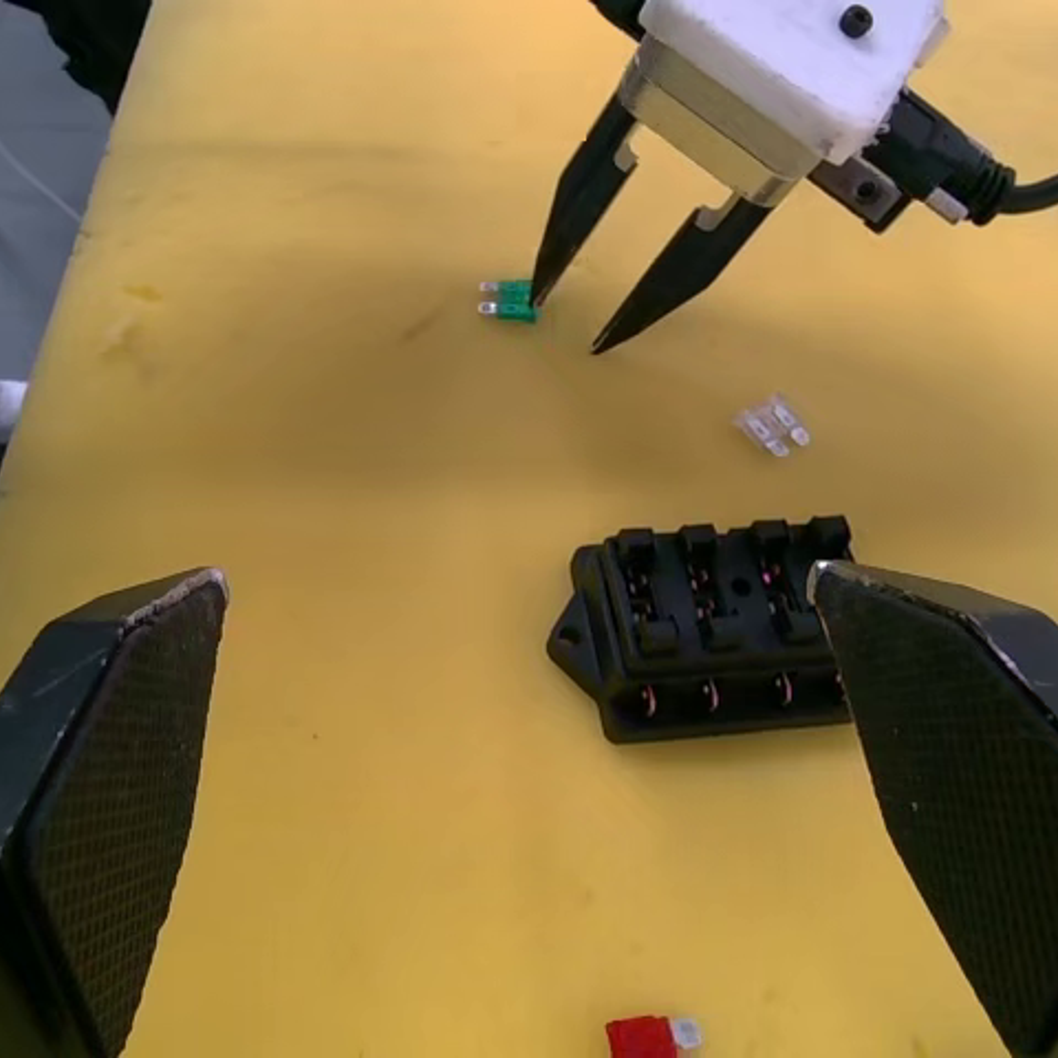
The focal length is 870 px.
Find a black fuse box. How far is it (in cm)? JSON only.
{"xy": [688, 629], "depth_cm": 19.6}
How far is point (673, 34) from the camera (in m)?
0.17
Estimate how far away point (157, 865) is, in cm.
7.9
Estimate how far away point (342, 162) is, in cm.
32.9
